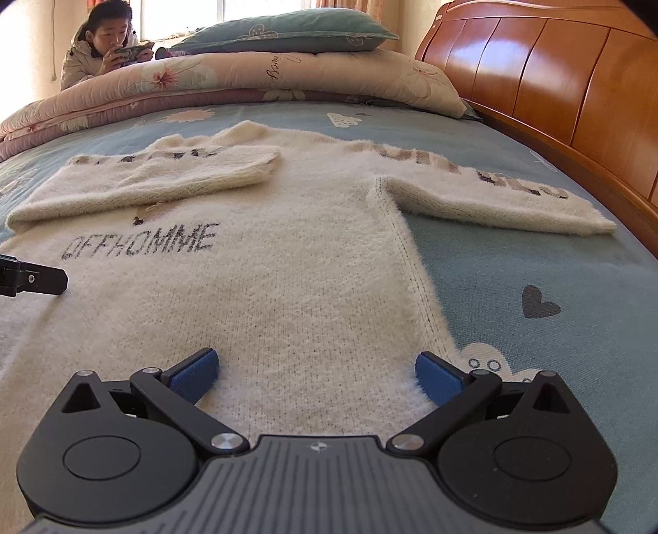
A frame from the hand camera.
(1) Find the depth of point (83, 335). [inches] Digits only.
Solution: 6
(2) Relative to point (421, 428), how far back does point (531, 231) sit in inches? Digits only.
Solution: 8
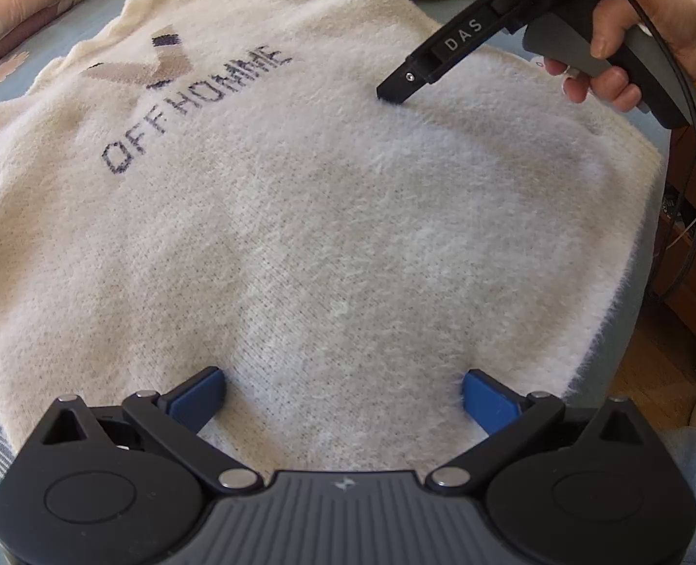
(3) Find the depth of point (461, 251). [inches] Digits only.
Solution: 7
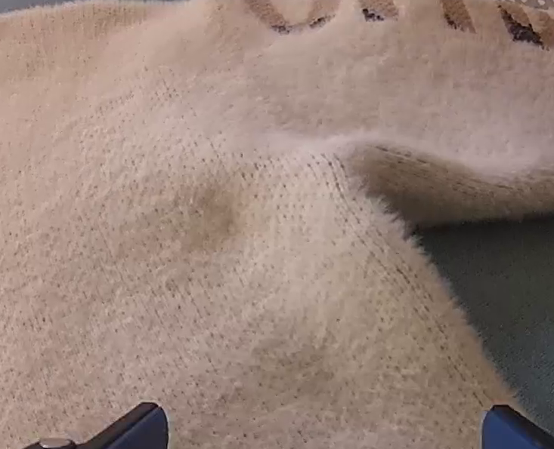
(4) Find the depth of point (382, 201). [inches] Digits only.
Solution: 9
